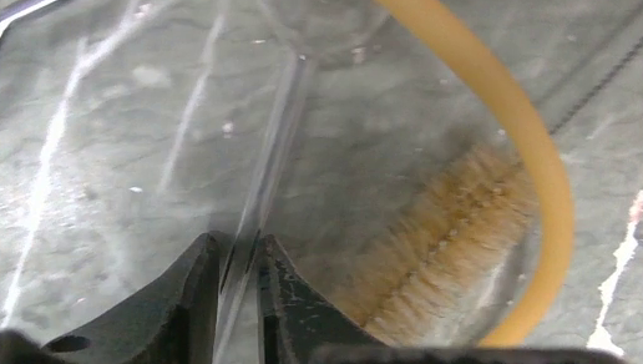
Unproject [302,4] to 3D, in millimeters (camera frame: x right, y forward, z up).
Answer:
(-5, 131, 43)

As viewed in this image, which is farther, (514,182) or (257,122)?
(514,182)

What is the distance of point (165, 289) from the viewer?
9.8 cm

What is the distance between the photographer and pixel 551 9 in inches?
5.69

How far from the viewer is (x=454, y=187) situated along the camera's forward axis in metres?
0.157

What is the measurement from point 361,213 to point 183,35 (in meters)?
0.069

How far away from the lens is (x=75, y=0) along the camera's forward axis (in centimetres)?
12.0

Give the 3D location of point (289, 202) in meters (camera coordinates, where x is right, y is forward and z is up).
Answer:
(-0.009, 0.149, -0.006)

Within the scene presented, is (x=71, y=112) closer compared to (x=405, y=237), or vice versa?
(x=71, y=112)

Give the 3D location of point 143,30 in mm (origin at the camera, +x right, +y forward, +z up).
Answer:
(-43, 125, 37)

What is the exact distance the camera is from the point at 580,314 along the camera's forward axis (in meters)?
0.184

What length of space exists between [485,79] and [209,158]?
2.84 inches

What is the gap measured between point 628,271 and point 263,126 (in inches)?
4.98

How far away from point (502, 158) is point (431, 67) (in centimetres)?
3.5

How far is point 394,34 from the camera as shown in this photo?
0.138 metres

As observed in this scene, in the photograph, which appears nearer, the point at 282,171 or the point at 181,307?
the point at 181,307

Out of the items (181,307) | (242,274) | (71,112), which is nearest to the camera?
(181,307)

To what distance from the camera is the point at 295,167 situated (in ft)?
0.479

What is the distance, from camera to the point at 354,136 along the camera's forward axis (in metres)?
0.146

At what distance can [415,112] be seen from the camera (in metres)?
0.147

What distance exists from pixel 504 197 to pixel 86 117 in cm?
11.7

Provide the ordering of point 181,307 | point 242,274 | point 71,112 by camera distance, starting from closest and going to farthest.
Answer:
1. point 181,307
2. point 71,112
3. point 242,274
